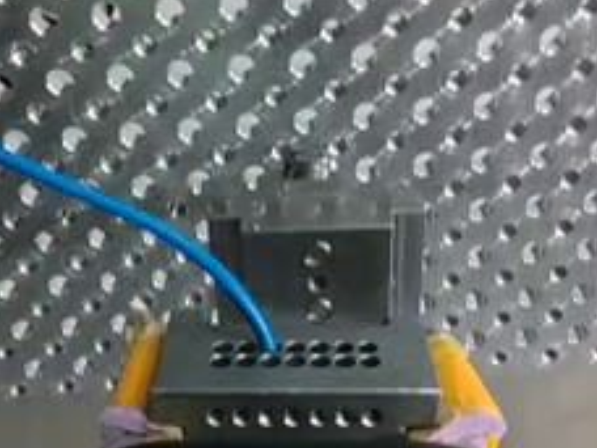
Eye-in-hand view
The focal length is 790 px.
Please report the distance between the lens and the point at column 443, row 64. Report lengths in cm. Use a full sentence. The point at column 443, row 64 sits 25.6 centimetres from the camera.
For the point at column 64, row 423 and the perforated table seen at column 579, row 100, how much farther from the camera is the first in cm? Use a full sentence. Measured from the camera, the point at column 64, row 423 sits behind the perforated table seen at column 579, row 100 by 7.4 centimetres.
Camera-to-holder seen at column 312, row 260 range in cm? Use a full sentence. The holder seen at column 312, row 260 is at a depth of 15.7 centimetres.
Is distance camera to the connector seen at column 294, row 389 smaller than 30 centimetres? Yes.
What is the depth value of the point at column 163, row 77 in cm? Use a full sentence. The z-distance from the camera to the point at column 163, row 77 is 25.7 centimetres.
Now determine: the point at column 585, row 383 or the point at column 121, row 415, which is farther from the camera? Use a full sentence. As for the point at column 585, row 383 and the point at column 121, row 415, the farther away is the point at column 585, row 383.
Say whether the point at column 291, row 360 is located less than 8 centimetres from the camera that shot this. No.
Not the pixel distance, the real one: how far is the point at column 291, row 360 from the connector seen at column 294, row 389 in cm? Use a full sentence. Measured in 3D, the distance from the point at column 291, row 360 to the connector seen at column 294, row 389 is 1.0 centimetres.
